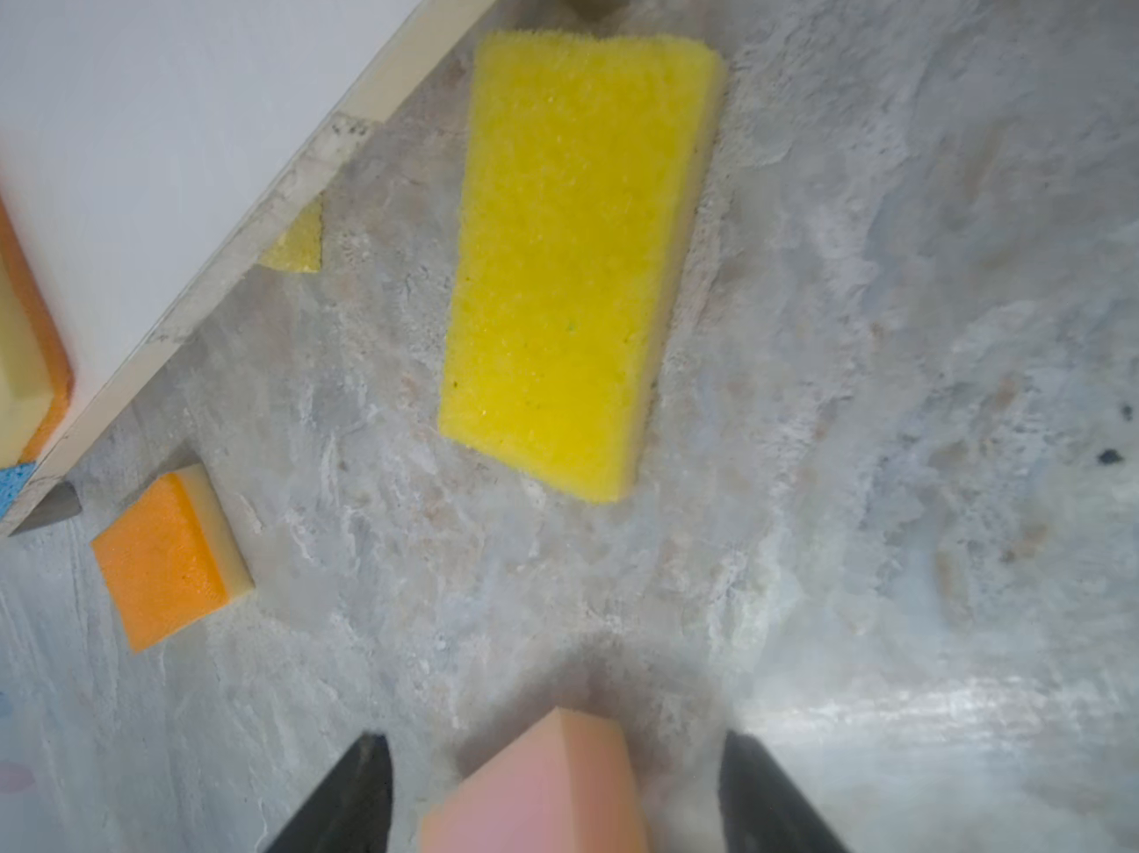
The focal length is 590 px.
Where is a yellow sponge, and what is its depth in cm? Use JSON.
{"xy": [590, 115], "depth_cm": 15.4}
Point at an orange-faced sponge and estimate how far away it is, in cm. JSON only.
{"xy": [169, 554], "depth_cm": 31.2}
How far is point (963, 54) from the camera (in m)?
0.131
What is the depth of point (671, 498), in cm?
18.6
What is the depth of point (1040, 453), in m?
0.137
